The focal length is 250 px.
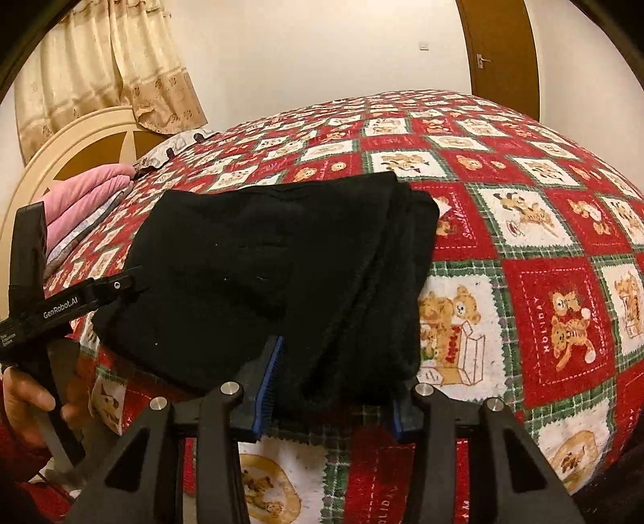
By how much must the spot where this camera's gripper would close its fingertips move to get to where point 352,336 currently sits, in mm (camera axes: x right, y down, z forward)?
(11, -11, -26)

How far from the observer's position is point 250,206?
17.0cm

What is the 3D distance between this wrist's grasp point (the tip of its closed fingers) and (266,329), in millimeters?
33

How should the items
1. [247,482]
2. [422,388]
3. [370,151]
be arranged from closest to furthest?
[422,388]
[247,482]
[370,151]

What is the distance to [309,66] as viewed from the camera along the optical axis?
1.543 meters

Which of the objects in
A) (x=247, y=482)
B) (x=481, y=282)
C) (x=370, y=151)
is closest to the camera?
(x=247, y=482)

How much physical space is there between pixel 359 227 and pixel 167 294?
13.5 cm

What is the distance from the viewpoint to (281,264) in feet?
0.455

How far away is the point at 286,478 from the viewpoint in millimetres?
96

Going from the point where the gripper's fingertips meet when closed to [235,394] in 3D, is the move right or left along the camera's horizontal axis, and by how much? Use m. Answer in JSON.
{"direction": "left", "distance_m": 0.030}

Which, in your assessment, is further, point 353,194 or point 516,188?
point 516,188

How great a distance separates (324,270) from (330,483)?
4.34 inches

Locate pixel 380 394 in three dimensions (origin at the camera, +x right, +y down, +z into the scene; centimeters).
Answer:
(2.3, 4.7, 9.1)

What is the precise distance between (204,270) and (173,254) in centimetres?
3.9

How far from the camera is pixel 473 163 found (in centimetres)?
22.7

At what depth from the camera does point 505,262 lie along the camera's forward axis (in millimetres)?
135

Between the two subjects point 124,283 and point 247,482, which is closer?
point 247,482

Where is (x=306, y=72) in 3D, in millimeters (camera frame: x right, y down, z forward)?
(-147, -1745, 1582)

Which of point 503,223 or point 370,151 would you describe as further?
point 370,151

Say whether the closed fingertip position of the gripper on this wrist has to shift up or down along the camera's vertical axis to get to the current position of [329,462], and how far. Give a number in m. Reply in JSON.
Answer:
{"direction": "down", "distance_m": 0.056}

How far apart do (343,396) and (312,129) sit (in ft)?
1.832

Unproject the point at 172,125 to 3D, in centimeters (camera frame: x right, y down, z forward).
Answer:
(-108.0, -108.5, 128.2)

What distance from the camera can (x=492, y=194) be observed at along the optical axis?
0.592ft

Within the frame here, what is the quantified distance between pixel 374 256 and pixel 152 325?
148mm

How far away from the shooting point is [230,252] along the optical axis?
0.153 m

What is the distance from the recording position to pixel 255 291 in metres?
0.135

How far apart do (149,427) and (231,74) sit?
2540 millimetres
